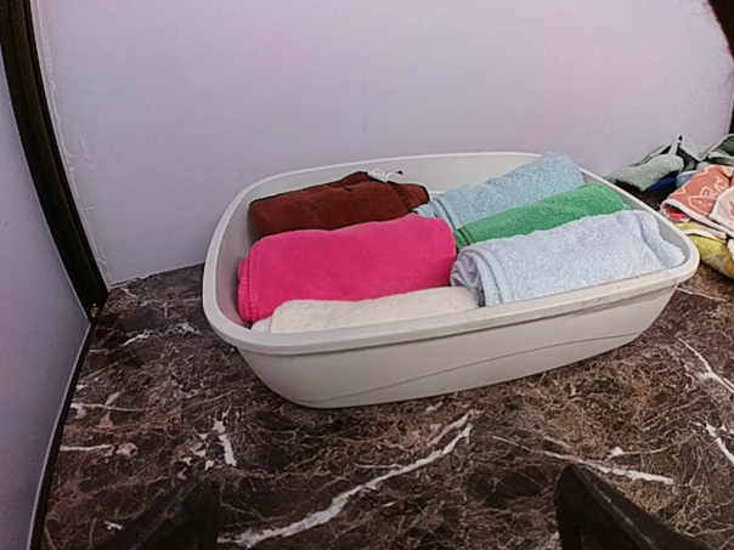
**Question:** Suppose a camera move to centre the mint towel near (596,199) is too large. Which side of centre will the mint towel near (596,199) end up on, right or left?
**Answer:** Left

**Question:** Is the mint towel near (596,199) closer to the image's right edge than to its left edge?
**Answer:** Yes

